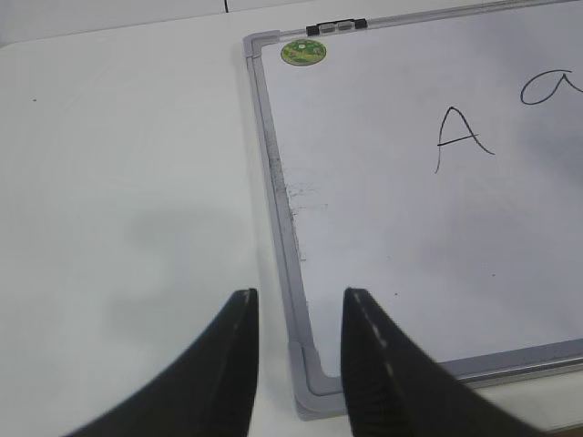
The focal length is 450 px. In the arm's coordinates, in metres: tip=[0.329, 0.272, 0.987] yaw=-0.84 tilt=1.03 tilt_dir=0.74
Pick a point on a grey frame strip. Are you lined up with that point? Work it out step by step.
Grey frame strip: at (319, 391)
Going straight down, the gripper lands: below the picture
Gap right in the picture ~ 0.011 m
Gap up in the picture ~ 0.032 m
Picture right, in the arm's axes = (cos(yaw), sin(yaw)) = (cos(-0.84), sin(-0.84)) = (0.667, -0.745)
Picture up, in the arm's axes = (-sin(yaw), cos(yaw)) = (0.745, 0.667)
Move = gap right * picture right + gap up * picture up = 0.011 * (0.667, -0.745) + 0.032 * (0.745, 0.667) = (0.031, 0.013) m
Target = tip + move = (0.329, 0.272) + (0.031, 0.013) = (0.360, 0.285) m
Length of the move = sqrt(0.031**2 + 0.013**2) = 0.034 m
Lined up (within 0.02 m)? 0.034 >= 0.02, so no
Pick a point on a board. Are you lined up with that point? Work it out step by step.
Board: at (424, 149)
Going straight down, the gripper lands: below the picture
Gap right in the picture ~ 0.115 m
Gap up in the picture ~ 0.245 m
Picture right, in the arm's axes = (cos(yaw), sin(yaw)) = (cos(-0.84), sin(-0.84)) = (0.667, -0.745)
Picture up, in the arm's axes = (-sin(yaw), cos(yaw)) = (0.745, 0.667)
Move = gap right * picture right + gap up * picture up = 0.115 * (0.667, -0.745) + 0.245 * (0.745, 0.667) = (0.259, 0.078) m
Target = tip + move = (0.329, 0.272) + (0.259, 0.078) = (0.588, 0.350) m
Length of the move = sqrt(0.259**2 + 0.078**2) = 0.270 m
Lined up (within 0.02 m)? 0.270 >= 0.02, so no
